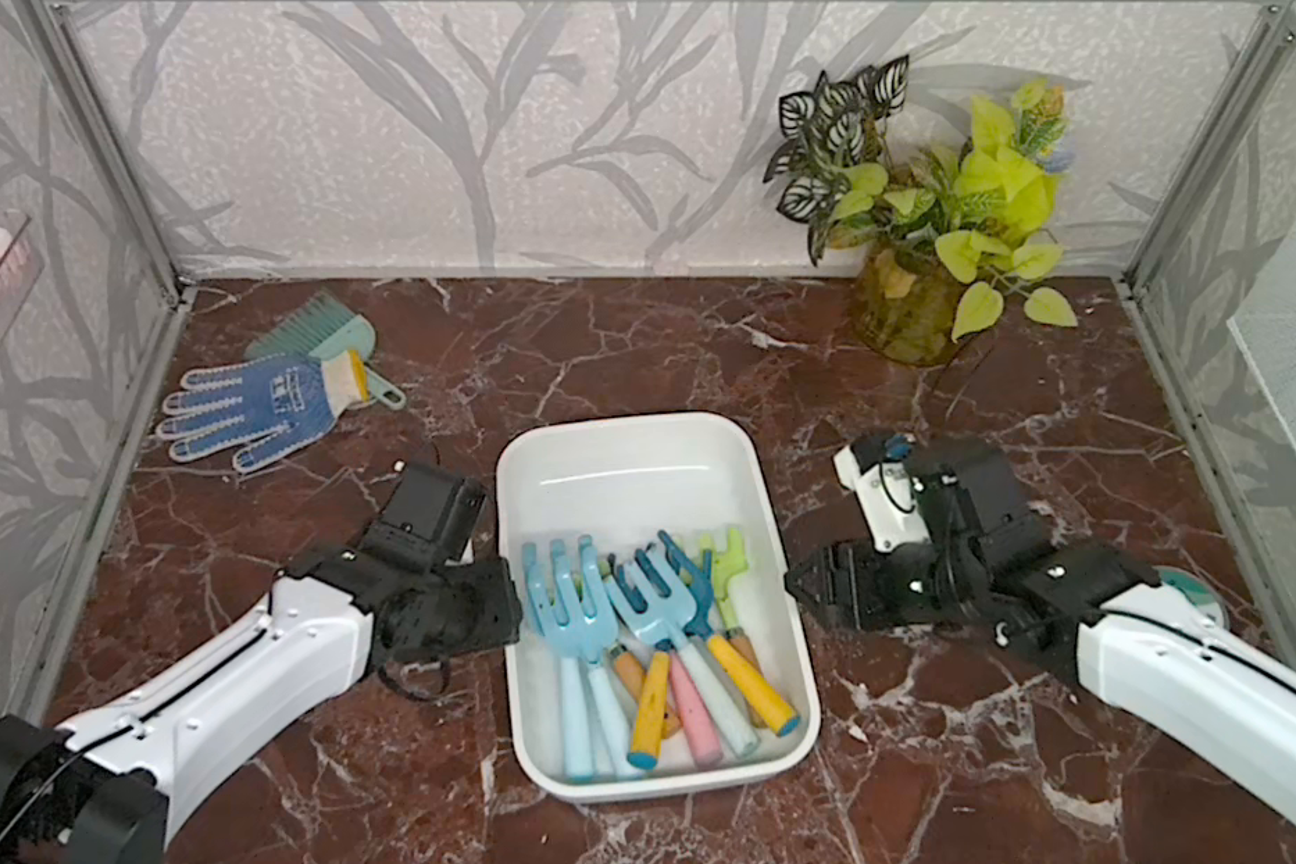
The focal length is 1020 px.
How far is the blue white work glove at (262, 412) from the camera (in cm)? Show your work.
True span ~ 22.8 cm
Endpoints: (156, 431), (368, 392)
Span in the image = sqrt((368 - 156)**2 + (431 - 392)**2) = 216 px
Depth = focal length * true span / span in the image = 1020 * 22.8 / 216 = 107.7 cm
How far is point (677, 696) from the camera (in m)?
0.885
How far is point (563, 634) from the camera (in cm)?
90.3
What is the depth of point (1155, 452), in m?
1.072
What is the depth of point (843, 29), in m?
1.031
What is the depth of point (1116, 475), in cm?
105.5
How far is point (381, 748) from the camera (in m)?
0.876
